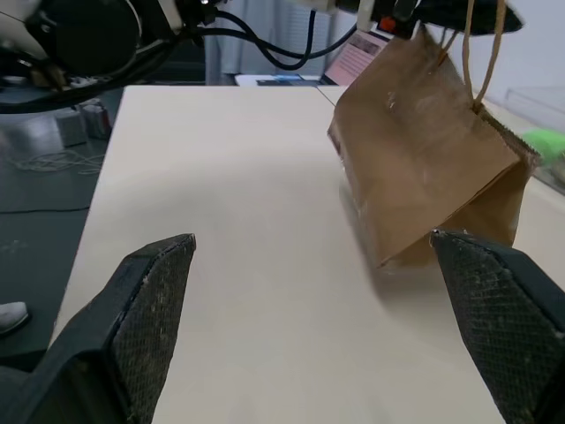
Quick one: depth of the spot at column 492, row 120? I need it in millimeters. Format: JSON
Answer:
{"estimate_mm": 221}
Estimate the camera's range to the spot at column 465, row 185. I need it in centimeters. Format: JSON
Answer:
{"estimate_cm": 22.1}
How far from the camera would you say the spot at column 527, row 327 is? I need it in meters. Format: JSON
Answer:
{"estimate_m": 0.064}
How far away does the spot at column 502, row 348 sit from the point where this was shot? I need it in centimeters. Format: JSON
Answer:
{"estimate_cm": 7.1}
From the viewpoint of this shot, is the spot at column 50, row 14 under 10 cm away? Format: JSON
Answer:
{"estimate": false}
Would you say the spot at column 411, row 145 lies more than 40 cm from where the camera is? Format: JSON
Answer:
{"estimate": false}
